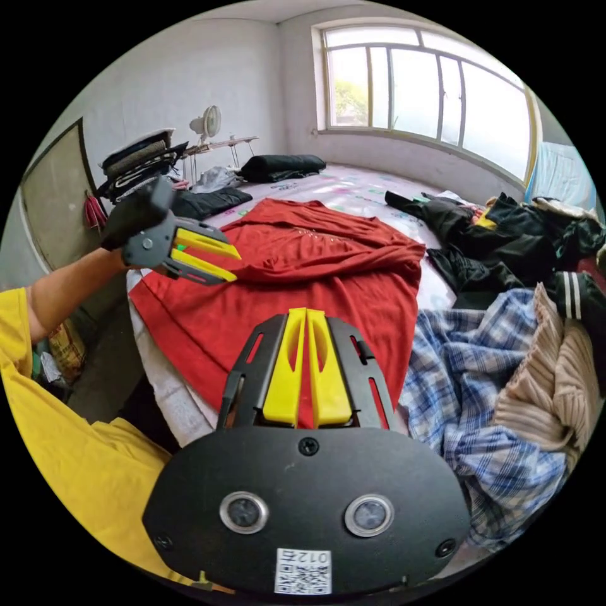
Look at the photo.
Input: What's the camera depth reading for the point at <420, 402>? I need it in centimetres. Answer in JSON.
Output: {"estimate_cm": 20.2}
Input: I want to know how far the point at <402, 401> is from the camera. I need it in centimetres. Answer in JSON.
Output: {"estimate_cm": 20.5}
Input: Give me the depth of the point at <310, 161>. I need it in centimetres. Answer in JSON.
Output: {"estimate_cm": 119.1}
Input: Is the distance from the camera to the point at <311, 190> greater than the distance to the point at <233, 391>? Answer in JSON.
Output: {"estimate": true}
Input: What's farther from the viewpoint: the point at <273, 264> or the point at <179, 441>? Answer in JSON.
Output: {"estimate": "point at <273, 264>"}
Input: Work out how far the point at <420, 402> is from the point at <310, 161>. I need it in centimetres. Answer in JSON.
Output: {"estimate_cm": 170.3}
Input: Compute the norm of the vector from the point at <233, 391> to the point at <179, 441>. I need it in centimetres. Answer in JSON.
Output: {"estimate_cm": 23.9}
